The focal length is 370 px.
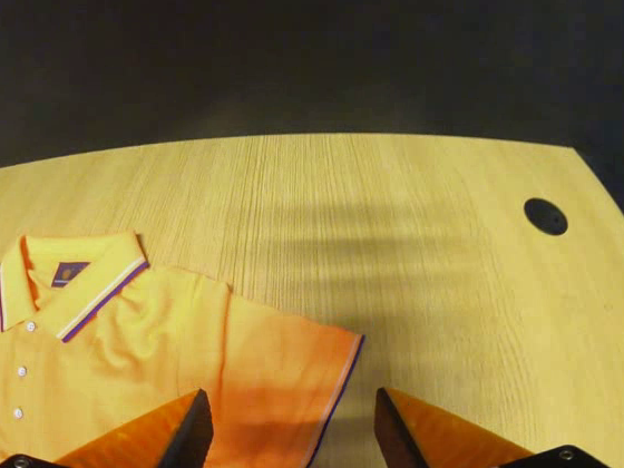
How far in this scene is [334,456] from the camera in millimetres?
183

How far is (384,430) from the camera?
0.122 metres

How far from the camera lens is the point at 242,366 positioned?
227mm

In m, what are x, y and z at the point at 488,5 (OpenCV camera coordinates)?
(0.170, -0.242, 0.238)

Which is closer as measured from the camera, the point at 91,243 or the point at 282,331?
the point at 282,331

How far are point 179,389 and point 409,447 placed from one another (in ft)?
0.569

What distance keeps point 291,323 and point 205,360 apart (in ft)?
0.225

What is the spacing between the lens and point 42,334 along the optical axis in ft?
0.737

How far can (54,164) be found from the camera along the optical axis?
411mm

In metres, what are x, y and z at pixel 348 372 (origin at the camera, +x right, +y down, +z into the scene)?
(0.026, 0.105, 0.224)

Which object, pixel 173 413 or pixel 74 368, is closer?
pixel 173 413

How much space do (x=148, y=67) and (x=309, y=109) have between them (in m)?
0.184

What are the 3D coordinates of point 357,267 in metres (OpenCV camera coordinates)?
(0.036, 0.031, 0.285)

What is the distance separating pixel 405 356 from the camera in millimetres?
230

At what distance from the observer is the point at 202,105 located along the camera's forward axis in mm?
367

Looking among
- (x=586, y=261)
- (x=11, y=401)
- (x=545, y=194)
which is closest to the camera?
(x=11, y=401)

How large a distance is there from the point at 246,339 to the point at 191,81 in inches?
11.59

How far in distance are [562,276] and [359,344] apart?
0.668 feet

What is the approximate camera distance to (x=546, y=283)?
26.5 centimetres

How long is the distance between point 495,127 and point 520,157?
53 millimetres

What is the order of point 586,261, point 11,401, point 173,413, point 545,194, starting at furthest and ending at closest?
point 545,194 > point 586,261 > point 11,401 > point 173,413

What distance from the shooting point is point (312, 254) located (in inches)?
11.61

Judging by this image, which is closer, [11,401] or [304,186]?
[11,401]
